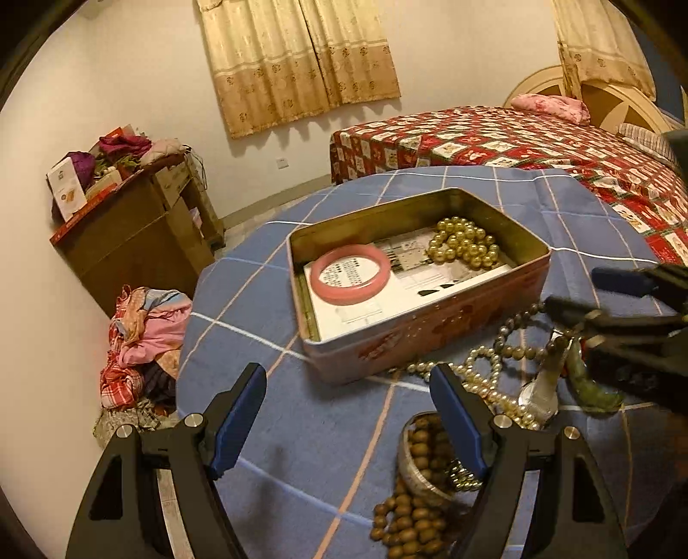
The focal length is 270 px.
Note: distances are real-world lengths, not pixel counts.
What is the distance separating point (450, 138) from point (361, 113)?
5.703ft

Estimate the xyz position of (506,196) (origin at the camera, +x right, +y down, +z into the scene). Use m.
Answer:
(0.234, -0.147, 0.318)

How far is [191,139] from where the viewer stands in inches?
59.63

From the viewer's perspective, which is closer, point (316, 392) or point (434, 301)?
point (434, 301)

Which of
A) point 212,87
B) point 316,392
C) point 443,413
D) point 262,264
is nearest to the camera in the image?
point 443,413

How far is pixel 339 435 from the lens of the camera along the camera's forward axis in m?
0.15

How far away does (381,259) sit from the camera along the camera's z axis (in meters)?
0.26

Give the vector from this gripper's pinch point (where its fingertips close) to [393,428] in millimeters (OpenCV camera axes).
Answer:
(29, 45, 14)

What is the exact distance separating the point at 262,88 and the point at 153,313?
175.4 centimetres

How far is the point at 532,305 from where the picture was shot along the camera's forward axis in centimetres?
17.5

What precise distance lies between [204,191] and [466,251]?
6.555 ft

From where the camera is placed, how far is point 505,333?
0.17m

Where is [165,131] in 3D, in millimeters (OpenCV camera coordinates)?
(-1388, -1262, 1372)

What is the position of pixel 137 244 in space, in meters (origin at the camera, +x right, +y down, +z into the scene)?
(-0.863, -0.214, 0.822)

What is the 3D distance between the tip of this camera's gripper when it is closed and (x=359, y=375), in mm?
46

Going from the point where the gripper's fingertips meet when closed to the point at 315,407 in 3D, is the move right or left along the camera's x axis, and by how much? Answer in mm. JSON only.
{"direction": "left", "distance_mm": 20}

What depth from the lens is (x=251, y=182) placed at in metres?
1.97

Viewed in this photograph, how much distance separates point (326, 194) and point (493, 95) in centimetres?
273.4

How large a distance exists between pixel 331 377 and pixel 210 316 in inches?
6.13

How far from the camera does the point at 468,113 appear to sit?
1.17 m

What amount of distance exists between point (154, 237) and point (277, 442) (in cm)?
107.3

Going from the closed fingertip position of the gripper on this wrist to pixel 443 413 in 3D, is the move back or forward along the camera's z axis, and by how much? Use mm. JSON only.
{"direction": "back", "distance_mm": 38}

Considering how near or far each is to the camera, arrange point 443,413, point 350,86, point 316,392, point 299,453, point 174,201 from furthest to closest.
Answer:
point 350,86
point 174,201
point 316,392
point 299,453
point 443,413

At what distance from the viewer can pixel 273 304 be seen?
9.68 inches

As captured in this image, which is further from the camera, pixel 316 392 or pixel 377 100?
pixel 377 100

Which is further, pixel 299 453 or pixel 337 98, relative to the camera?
pixel 337 98

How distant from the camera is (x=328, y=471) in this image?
127 millimetres
